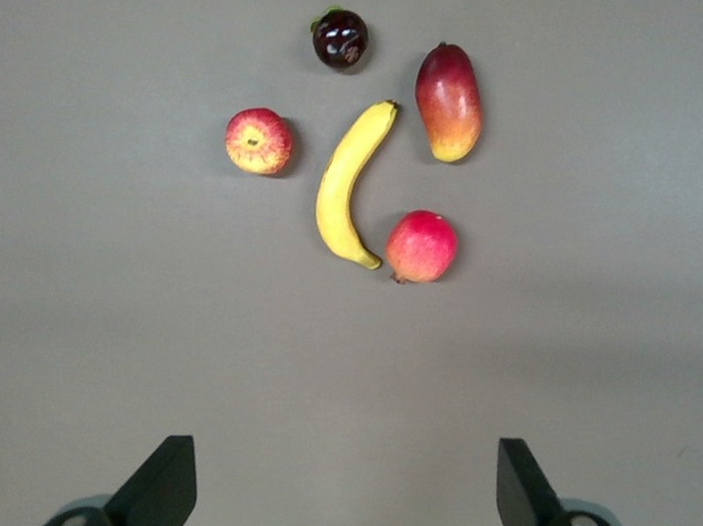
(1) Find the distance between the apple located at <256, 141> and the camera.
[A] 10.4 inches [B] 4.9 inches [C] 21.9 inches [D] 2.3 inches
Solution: [C] 21.9 inches
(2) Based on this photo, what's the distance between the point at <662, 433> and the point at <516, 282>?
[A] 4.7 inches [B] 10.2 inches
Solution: [B] 10.2 inches
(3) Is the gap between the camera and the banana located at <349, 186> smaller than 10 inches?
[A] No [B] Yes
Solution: [A] No
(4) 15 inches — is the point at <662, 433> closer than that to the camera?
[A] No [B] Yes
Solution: [A] No
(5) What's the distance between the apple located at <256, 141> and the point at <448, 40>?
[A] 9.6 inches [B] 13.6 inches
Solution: [A] 9.6 inches
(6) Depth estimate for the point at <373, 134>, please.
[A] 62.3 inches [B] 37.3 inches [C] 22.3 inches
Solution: [C] 22.3 inches
